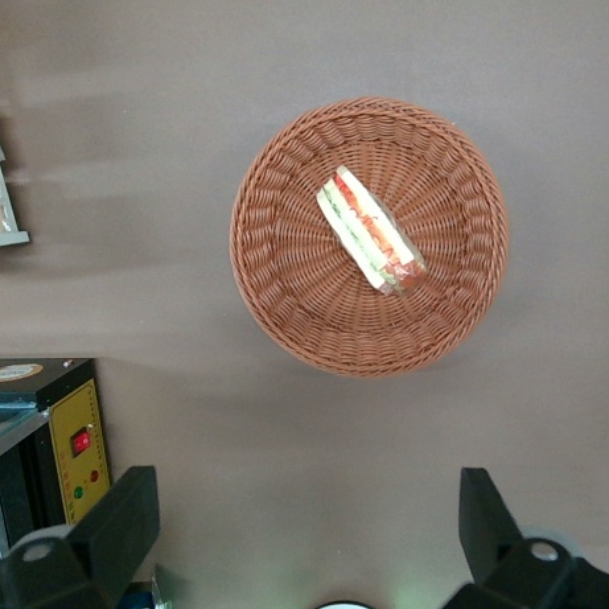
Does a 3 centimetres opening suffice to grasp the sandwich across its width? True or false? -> False.
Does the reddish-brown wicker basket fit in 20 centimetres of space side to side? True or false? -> False.
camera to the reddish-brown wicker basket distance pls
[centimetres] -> About 58.6 centimetres.
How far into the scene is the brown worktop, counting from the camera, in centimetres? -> About 55.0 centimetres.
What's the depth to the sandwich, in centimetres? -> About 49.2 centimetres.
